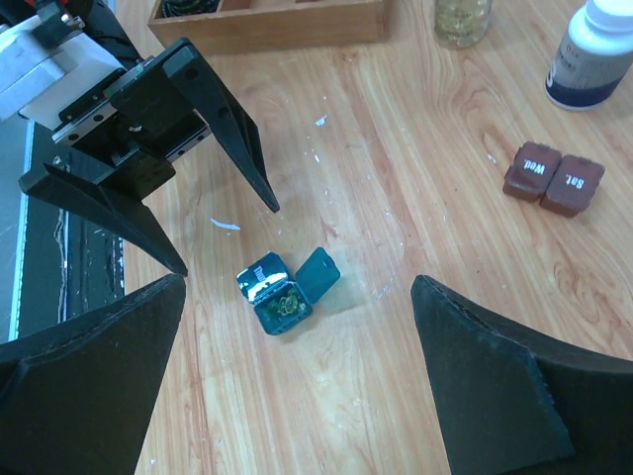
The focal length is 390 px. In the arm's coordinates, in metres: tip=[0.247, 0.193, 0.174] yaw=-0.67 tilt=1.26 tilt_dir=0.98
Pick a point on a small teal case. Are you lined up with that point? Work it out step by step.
Small teal case: at (282, 301)
Going straight down, the gripper lands at: (351, 338)
Offset right in the image ≈ -0.052 m
Offset up in the image ≈ 0.029 m
Image right, in the arm's axes = (cos(yaw), sin(yaw)) = (cos(-0.67), sin(-0.67)) = (0.784, -0.621)
Image up, in the arm's axes = (-sin(yaw), cos(yaw)) = (0.621, 0.784)
Move = offset right · image right + offset up · image up = -0.052 · (0.784, -0.621) + 0.029 · (0.621, 0.784) = (-0.023, 0.055) m
New position = tip + move = (0.247, 0.193) + (-0.023, 0.055) = (0.224, 0.248) m
Length of the move = √((-0.023)² + 0.055²) = 0.060 m
Lined up (within 0.02 m)? 0.060 ≥ 0.02, so no
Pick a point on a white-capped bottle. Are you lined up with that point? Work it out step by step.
White-capped bottle: at (594, 56)
Going straight down, the gripper lands at: (351, 338)
Offset right in the image ≈ 0.186 m
Offset up in the image ≈ 0.181 m
Image right, in the arm's axes = (cos(yaw), sin(yaw)) = (cos(-0.67), sin(-0.67)) = (0.784, -0.621)
Image up, in the arm's axes = (-sin(yaw), cos(yaw)) = (0.621, 0.784)
Move = offset right · image right + offset up · image up = 0.186 · (0.784, -0.621) + 0.181 · (0.621, 0.784) = (0.258, 0.026) m
New position = tip + move = (0.247, 0.193) + (0.258, 0.026) = (0.505, 0.219) m
Length of the move = √(0.258² + 0.026²) = 0.259 m
Lined up (within 0.02 m)? 0.259 ≥ 0.02, so no
